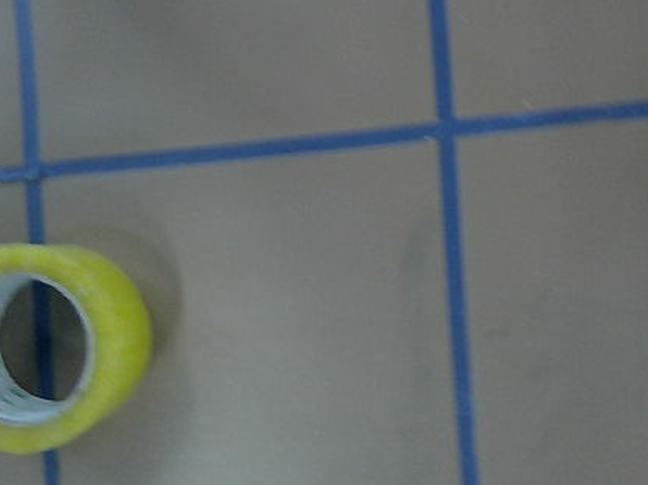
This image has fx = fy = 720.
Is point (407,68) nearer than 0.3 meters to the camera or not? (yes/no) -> no
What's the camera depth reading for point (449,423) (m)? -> 0.405
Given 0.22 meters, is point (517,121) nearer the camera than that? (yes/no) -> no
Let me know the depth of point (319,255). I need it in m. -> 0.410
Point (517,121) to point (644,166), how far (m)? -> 0.073
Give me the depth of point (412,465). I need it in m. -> 0.407
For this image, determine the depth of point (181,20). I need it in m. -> 0.416
